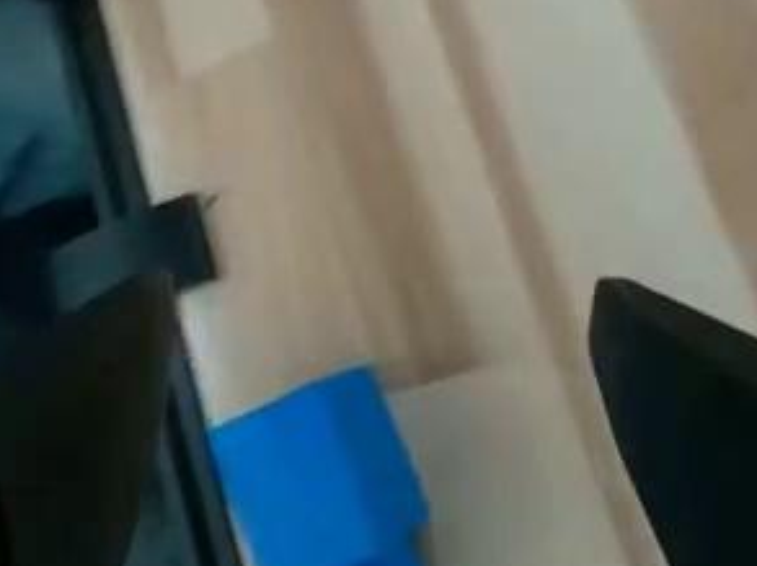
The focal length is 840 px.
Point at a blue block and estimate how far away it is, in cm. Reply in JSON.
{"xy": [319, 474], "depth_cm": 18.1}
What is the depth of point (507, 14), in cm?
20.3
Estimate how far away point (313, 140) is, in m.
0.225
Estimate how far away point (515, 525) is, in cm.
19.1
